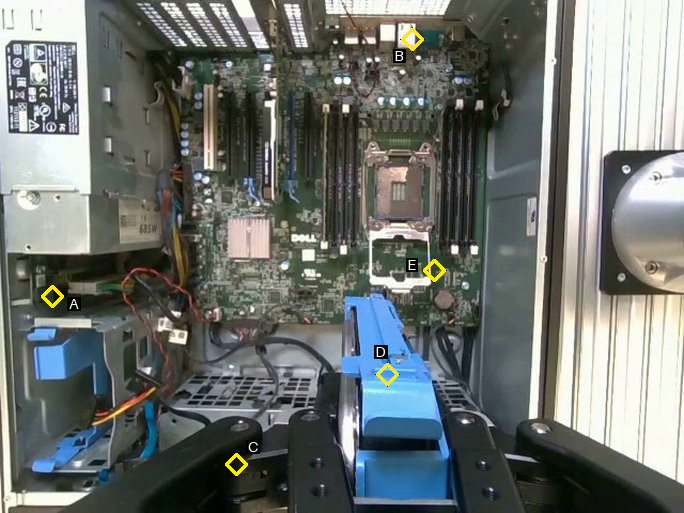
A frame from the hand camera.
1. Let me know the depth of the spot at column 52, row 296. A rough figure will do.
339 millimetres
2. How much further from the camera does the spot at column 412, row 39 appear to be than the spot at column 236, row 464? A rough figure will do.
310 millimetres
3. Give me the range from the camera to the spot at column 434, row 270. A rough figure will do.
461 millimetres
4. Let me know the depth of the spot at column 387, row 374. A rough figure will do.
112 millimetres
